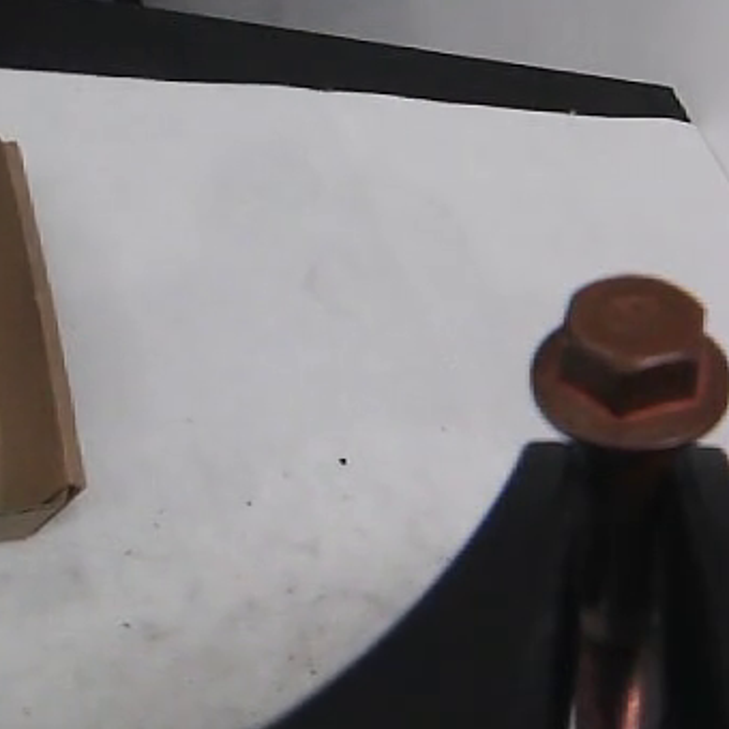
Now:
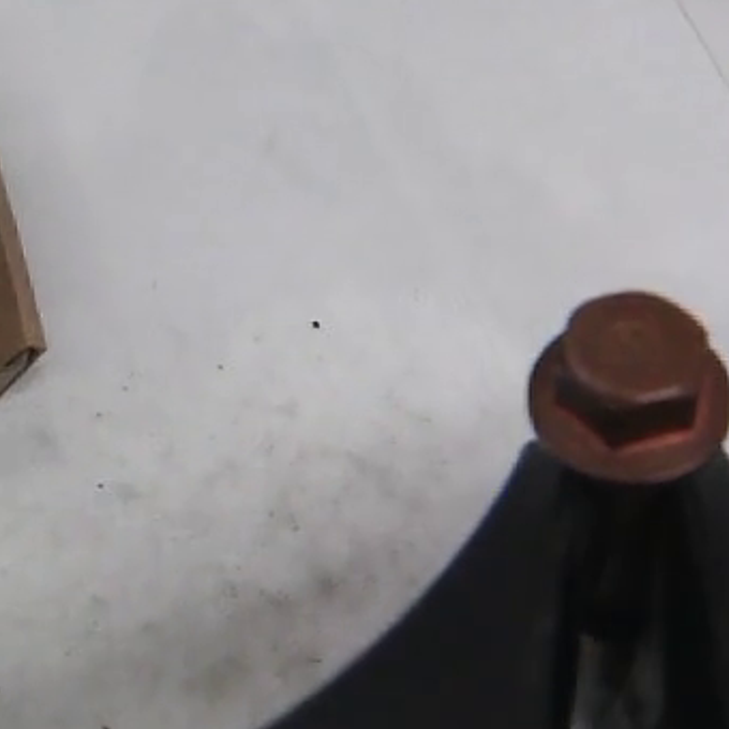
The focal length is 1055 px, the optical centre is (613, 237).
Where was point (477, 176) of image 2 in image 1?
[506, 311]
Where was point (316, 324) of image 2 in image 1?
[343, 461]
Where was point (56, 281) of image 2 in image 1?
[97, 416]
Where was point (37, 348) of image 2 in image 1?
[77, 485]
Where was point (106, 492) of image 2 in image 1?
[130, 631]
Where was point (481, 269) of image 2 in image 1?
[507, 404]
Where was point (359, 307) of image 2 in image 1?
[386, 443]
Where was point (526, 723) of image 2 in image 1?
on the gripper
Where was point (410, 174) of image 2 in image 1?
[442, 309]
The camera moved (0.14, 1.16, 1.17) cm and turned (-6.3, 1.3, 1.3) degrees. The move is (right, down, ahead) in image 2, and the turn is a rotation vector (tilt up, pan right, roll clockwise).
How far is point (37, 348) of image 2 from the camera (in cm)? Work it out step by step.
Same point in image 1: (77, 485)
Lens distortion: too large to triangulate
Depth ≈ 35.2 cm
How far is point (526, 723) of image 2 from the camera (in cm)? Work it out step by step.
Same point in image 1: it moves with the camera, so can't triangulate
Depth ≈ 6.7 cm
